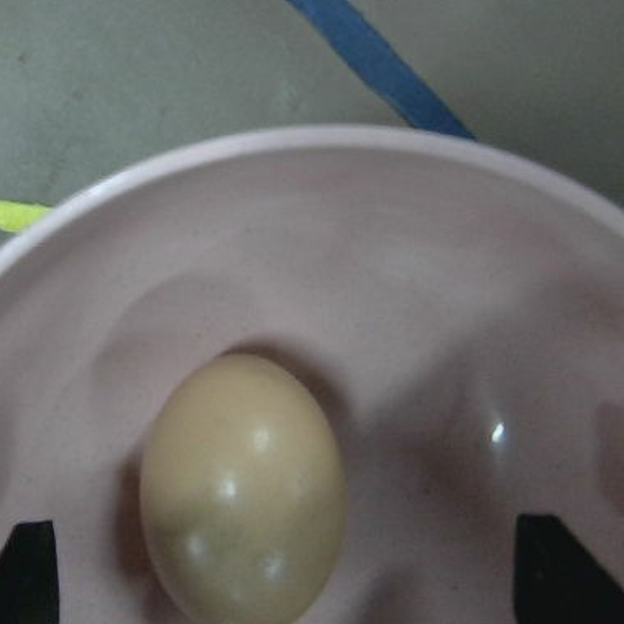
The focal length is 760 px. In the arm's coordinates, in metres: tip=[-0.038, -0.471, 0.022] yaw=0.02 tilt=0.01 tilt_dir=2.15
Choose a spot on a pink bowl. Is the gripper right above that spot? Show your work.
Pink bowl: pixel (509, 353)
Going straight down, the gripper lands at: (280, 539)
Error right in the image ~ 0.048 m
Error up in the image ~ 0.039 m
Image right, in the arm's axes = (cos(yaw), sin(yaw)) = (cos(0.02), sin(0.02)) = (1.000, 0.020)
Image up, in the arm's axes = (-sin(yaw), cos(yaw)) = (-0.020, 1.000)
Move = error right * image right + error up * image up = 0.048 * (1.000, 0.020) + 0.039 * (-0.020, 1.000) = (0.047, 0.040) m
Goal = tip + move = (-0.038, -0.471) + (0.047, 0.040) = (0.009, -0.431) m
Length of the move = sqrt(0.047**2 + 0.040**2) = 0.062 m
Lined up (within 0.02 m)? 0.062 >= 0.02, so no
